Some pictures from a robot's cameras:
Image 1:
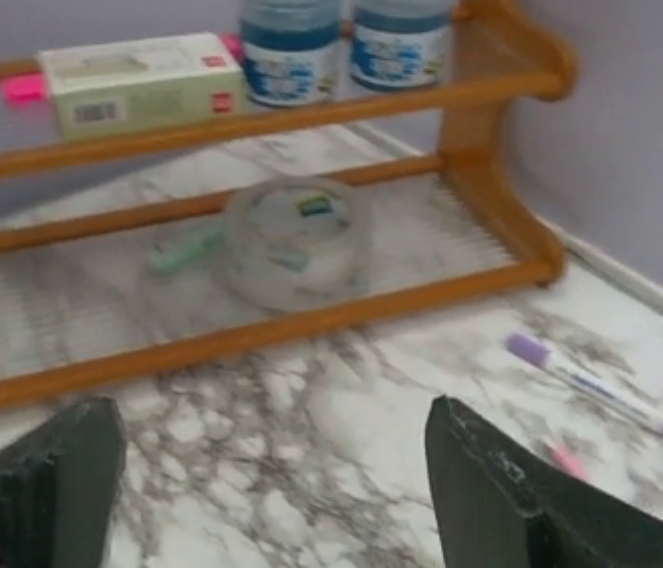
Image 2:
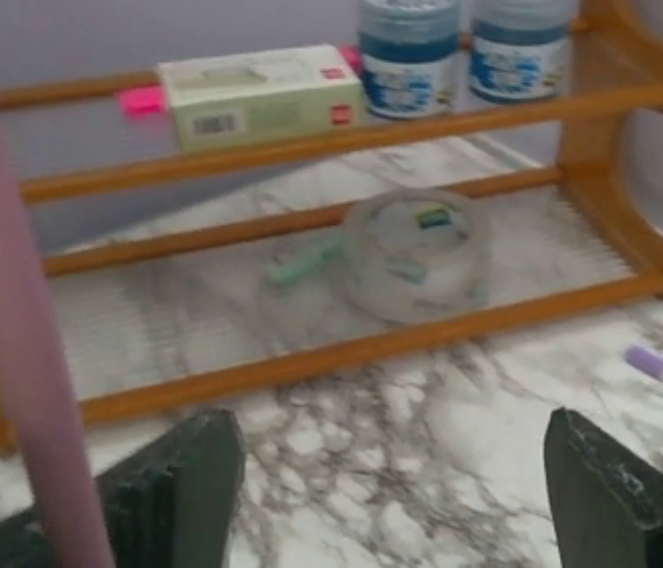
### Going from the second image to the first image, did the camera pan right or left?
Right

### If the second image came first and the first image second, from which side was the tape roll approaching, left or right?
Right

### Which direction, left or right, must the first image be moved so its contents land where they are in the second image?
Right

